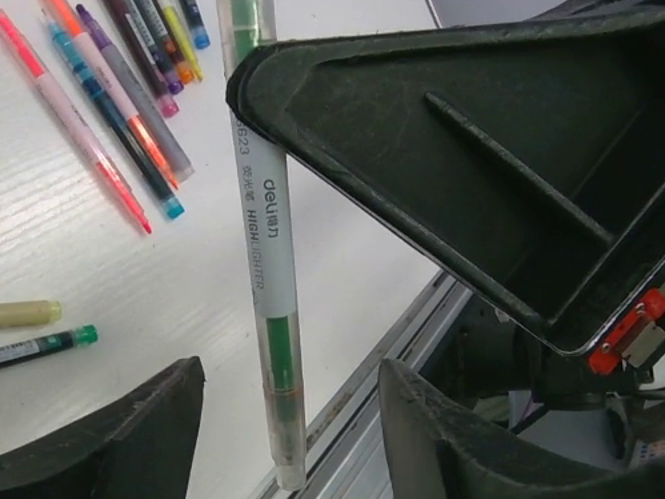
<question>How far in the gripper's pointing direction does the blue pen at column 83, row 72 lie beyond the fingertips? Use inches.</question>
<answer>7.5 inches</answer>
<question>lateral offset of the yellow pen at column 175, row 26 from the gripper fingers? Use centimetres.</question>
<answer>left by 7.6 centimetres</answer>
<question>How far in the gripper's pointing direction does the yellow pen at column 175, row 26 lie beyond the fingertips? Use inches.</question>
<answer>10.0 inches</answer>
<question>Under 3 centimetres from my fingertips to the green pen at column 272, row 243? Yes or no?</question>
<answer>no</answer>
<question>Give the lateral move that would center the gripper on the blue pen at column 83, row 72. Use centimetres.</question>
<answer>left by 11.4 centimetres</answer>
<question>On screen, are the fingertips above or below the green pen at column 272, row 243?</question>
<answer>below</answer>
